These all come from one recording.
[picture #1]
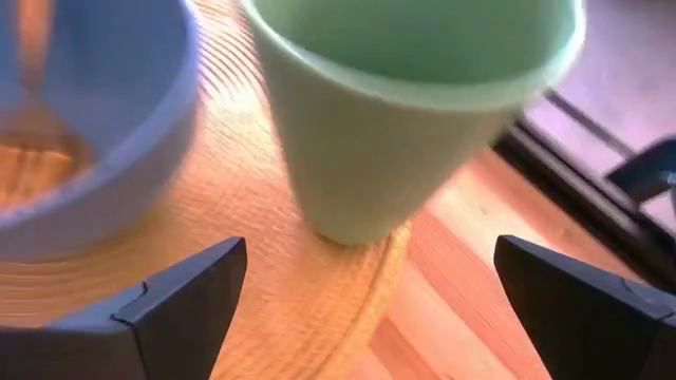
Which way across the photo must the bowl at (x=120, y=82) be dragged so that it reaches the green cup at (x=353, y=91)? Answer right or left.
Right.

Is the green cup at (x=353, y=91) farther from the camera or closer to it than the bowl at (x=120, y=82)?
Closer.

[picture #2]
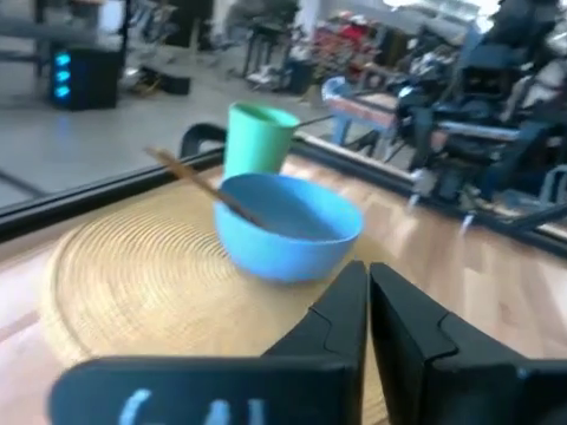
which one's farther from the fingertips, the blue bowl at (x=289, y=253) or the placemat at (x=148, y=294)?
The placemat.

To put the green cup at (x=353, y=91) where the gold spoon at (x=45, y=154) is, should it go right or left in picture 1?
Left.

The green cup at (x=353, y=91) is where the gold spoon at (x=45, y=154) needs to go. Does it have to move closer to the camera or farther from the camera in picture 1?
Closer.

